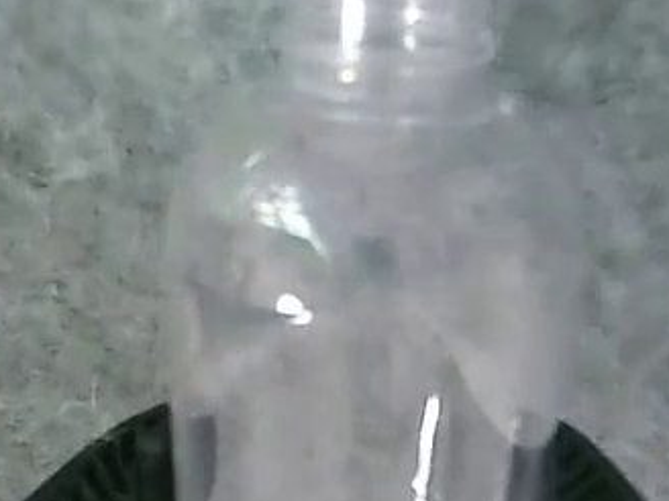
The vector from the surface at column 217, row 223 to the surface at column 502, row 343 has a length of 0.046 metres.
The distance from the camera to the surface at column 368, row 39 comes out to 0.124 metres.
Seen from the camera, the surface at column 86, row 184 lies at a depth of 0.148 metres.
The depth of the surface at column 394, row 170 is 0.130 metres.
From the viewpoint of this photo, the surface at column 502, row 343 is 0.138 metres away.
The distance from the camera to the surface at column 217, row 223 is 0.138 metres.
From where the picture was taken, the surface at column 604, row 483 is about 0.115 metres away.
